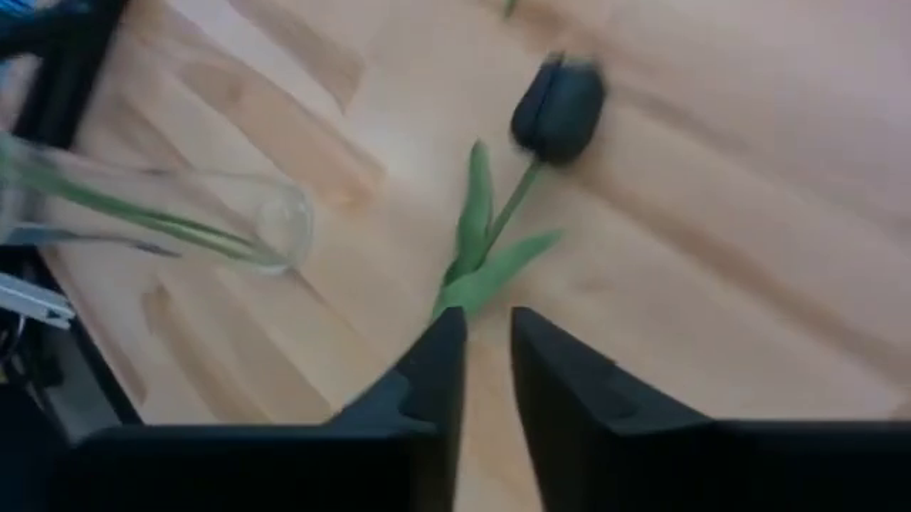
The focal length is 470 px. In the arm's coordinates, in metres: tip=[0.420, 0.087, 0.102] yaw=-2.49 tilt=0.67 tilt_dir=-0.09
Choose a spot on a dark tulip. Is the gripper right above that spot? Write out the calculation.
Dark tulip: at (560, 105)
Going straight down, the gripper lands at: (603, 311)
Error right in the picture ~ -0.008 m
Error up in the picture ~ 0.082 m
Picture right, in the arm's axes = (cos(yaw), sin(yaw)) = (cos(-2.49), sin(-2.49)) = (-0.795, -0.606)
Picture up, in the arm's axes = (-sin(yaw), cos(yaw)) = (0.606, -0.795)
Move = error right * picture right + error up * picture up = -0.008 * (-0.795, -0.606) + 0.082 * (0.606, -0.795) = (0.056, -0.060) m
Target = tip + move = (0.420, 0.087) + (0.056, -0.060) = (0.476, 0.027) m
Distance to move = sqrt(0.056**2 + (-0.060)**2) = 0.082 m
Lined up (within 0.02 m)? 0.082 >= 0.02, so no
